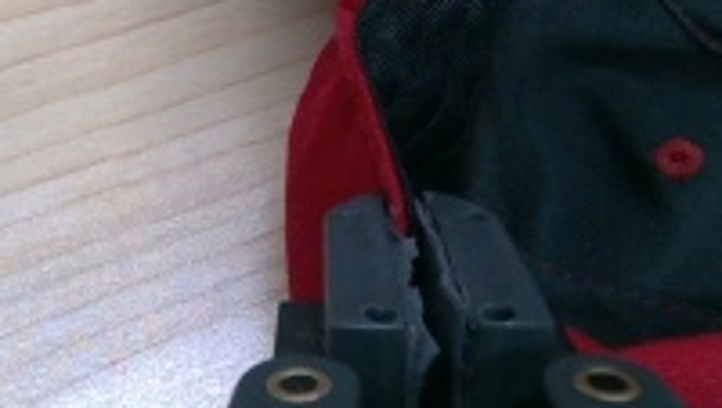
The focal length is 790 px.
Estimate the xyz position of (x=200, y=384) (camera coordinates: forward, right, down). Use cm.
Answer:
(13.0, -2.7, 3.0)

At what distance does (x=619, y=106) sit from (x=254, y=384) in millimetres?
109

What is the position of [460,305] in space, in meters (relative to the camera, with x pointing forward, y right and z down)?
(0.081, 0.010, 0.010)

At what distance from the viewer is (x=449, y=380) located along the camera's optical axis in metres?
0.082

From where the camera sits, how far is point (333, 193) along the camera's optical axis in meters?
0.119

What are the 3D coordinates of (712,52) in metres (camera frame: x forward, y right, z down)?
(0.167, 0.073, -0.031)

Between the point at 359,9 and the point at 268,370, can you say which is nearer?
the point at 268,370

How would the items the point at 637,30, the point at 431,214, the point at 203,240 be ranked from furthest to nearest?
the point at 637,30 → the point at 203,240 → the point at 431,214

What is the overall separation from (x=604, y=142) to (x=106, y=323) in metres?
0.097

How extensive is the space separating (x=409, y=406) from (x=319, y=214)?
0.157ft

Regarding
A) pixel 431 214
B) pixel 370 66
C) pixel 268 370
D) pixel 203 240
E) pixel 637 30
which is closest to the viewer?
pixel 268 370

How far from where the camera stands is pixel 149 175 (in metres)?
0.145

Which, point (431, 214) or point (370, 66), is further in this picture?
point (370, 66)

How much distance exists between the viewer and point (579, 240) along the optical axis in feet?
0.450

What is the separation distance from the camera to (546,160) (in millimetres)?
146

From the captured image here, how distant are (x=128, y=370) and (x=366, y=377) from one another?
6.4cm

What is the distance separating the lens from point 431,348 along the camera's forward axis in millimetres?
86

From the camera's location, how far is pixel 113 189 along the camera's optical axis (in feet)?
0.468

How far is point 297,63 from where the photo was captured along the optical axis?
0.163 m

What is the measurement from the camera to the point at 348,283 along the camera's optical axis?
0.086 m

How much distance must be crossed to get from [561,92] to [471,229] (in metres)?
0.070

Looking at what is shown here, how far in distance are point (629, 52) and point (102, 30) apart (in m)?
0.108
